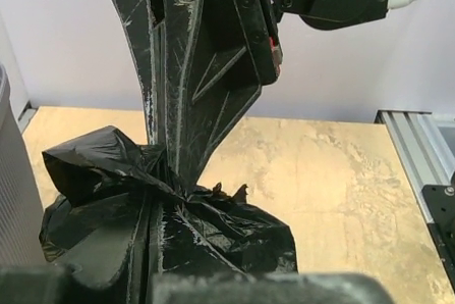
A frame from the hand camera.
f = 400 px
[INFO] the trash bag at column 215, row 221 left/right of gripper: Right.
